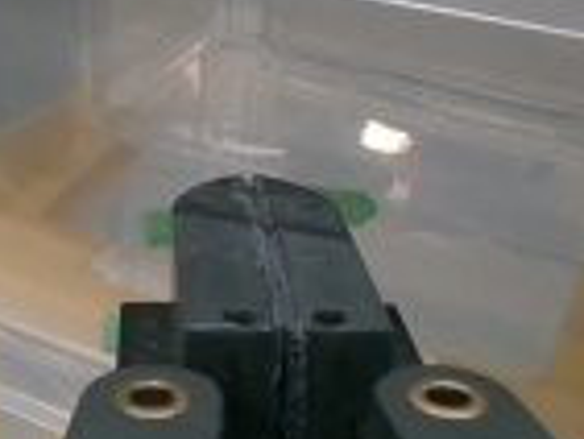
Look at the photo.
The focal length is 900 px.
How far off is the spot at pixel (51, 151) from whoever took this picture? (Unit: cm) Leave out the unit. 15.1
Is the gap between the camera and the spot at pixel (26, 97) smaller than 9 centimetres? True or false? False
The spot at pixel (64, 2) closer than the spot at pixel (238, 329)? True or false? False
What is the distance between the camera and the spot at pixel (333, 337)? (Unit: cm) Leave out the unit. 8.5
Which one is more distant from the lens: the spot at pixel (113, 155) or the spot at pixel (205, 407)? spot at pixel (113, 155)
